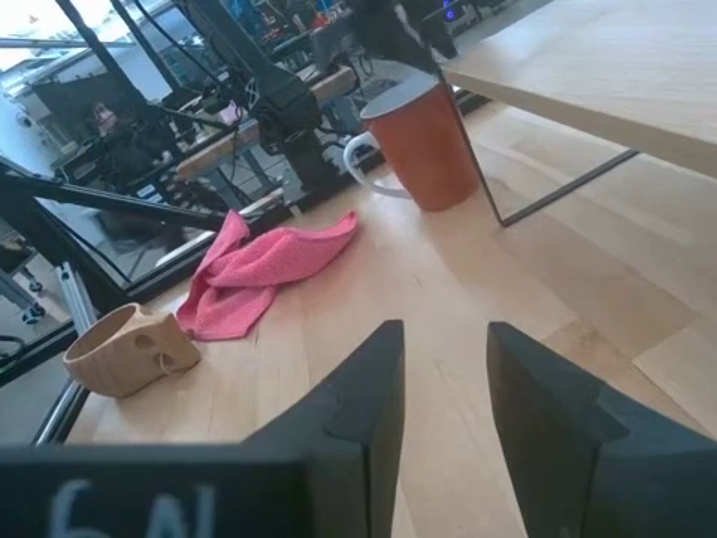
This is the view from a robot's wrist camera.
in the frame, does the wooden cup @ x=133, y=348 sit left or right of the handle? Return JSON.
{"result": "left"}
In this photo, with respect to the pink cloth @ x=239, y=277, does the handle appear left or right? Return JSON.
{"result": "right"}
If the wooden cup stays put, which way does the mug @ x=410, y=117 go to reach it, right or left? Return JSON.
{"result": "left"}
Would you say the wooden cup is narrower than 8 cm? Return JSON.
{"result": false}
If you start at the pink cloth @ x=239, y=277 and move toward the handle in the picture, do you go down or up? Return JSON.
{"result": "up"}
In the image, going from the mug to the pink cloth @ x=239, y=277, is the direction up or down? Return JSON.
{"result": "down"}
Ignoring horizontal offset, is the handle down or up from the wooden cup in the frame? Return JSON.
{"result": "up"}
